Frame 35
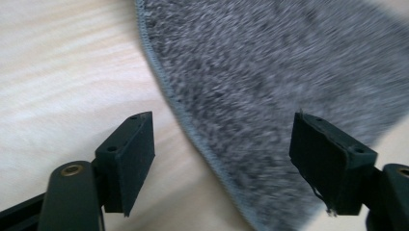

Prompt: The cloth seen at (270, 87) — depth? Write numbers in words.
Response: one hundred forty-six millimetres

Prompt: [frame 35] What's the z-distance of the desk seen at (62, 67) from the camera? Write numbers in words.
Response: one hundred seventeen millimetres

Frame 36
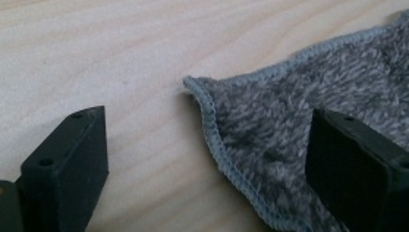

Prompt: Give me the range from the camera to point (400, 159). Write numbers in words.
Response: seventy millimetres

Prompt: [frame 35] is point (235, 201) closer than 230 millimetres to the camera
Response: yes

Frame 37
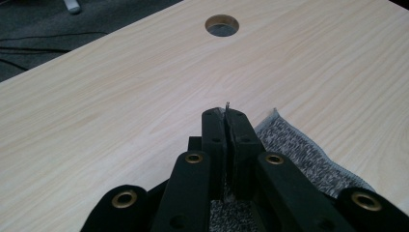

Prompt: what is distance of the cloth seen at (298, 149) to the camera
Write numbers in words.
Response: two hundred eleven millimetres

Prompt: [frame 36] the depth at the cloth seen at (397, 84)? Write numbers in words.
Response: one hundred sixty millimetres

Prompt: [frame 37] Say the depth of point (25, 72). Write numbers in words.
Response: two hundred sixty-nine millimetres

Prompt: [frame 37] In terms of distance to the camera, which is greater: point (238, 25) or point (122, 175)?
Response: point (238, 25)

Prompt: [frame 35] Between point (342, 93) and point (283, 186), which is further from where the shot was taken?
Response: point (342, 93)

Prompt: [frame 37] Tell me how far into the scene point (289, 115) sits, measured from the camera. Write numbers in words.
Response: two hundred thirty-four millimetres

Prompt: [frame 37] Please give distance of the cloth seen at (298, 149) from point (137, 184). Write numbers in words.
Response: one hundred sixty-three millimetres

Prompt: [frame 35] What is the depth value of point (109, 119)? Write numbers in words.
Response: one hundred fifteen millimetres

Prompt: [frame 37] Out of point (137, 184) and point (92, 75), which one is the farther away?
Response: point (92, 75)

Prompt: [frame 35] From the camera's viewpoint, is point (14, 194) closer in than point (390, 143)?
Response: yes

